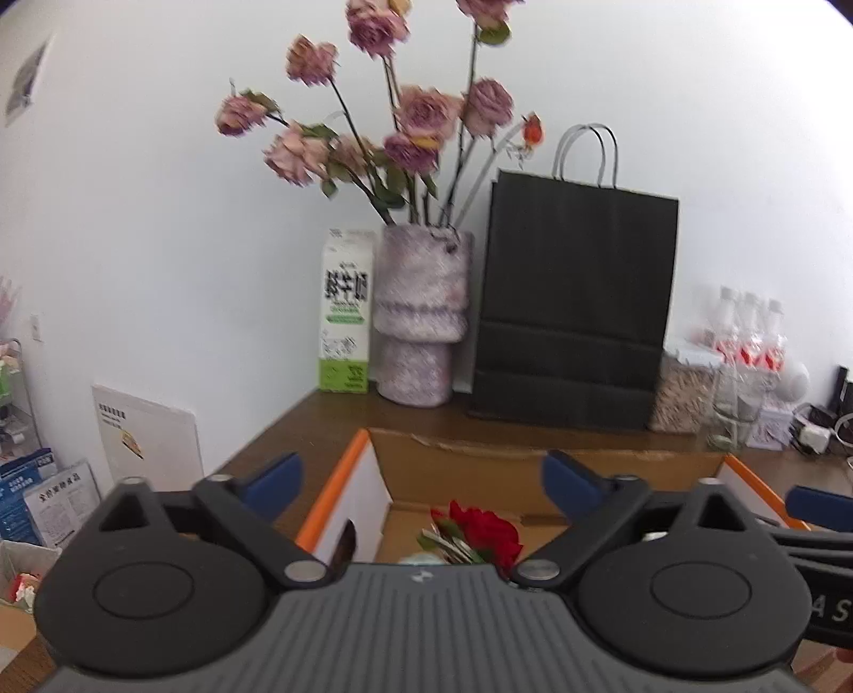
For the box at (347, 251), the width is 7.1 centimetres.
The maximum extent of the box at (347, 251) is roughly 23.2 centimetres.
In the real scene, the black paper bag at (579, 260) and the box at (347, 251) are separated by 31.0 centimetres, point to point.
